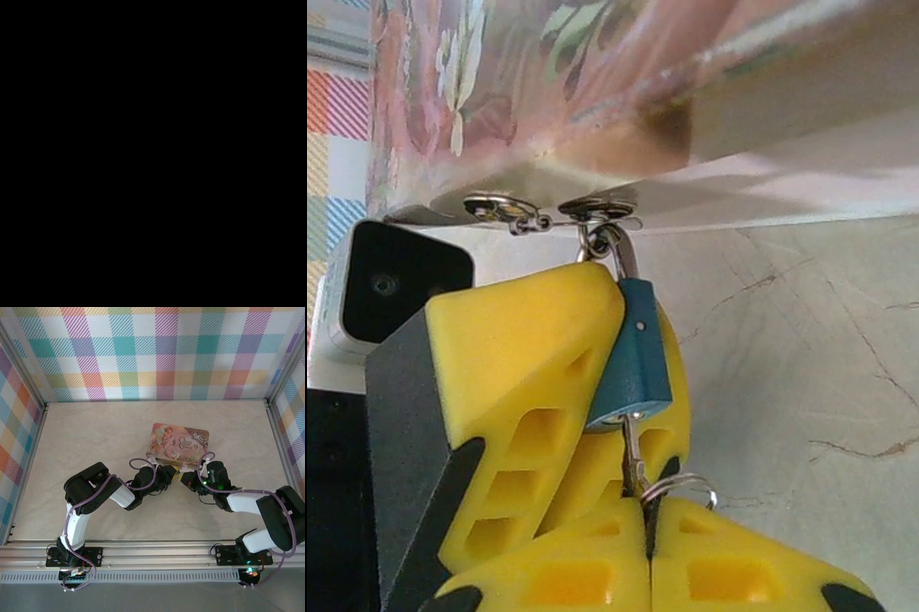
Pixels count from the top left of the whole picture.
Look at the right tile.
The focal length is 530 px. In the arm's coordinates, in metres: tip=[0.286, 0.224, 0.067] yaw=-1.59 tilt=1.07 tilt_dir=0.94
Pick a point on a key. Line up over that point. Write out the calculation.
Key: at (636, 452)
Where the gripper would land: (851, 481)
Offset right in the image ~ -0.006 m
Offset up in the image ~ 0.012 m
Image right, in the arm's axes = (cos(yaw), sin(yaw)) = (cos(-1.59), sin(-1.59)) = (-0.019, -1.000)
Image up, in the arm's axes = (-sin(yaw), cos(yaw)) = (1.000, -0.019)
Move = offset right * image right + offset up * image up = -0.006 * (-0.019, -1.000) + 0.012 * (1.000, -0.019) = (0.012, 0.006) m
Target = tip + move = (0.286, 0.224) + (0.012, 0.006) = (0.298, 0.230) m
Length of the move = sqrt(0.012**2 + 0.006**2) = 0.013 m
Lined up before the move (within 0.02 m)? 0.013 < 0.02, so yes
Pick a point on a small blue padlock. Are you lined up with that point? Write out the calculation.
Small blue padlock: at (635, 361)
Where the gripper would land: (851, 481)
Offset right in the image ~ -0.001 m
Offset up in the image ~ 0.029 m
Image right, in the arm's axes = (cos(yaw), sin(yaw)) = (cos(-1.59), sin(-1.59)) = (-0.019, -1.000)
Image up, in the arm's axes = (-sin(yaw), cos(yaw)) = (1.000, -0.019)
Move = offset right * image right + offset up * image up = -0.001 * (-0.019, -1.000) + 0.029 * (1.000, -0.019) = (0.029, 0.000) m
Target = tip + move = (0.286, 0.224) + (0.029, 0.000) = (0.315, 0.224) m
Length of the move = sqrt(0.029**2 + 0.000**2) = 0.029 m
Lined up (within 0.02 m)? 0.029 >= 0.02, so no
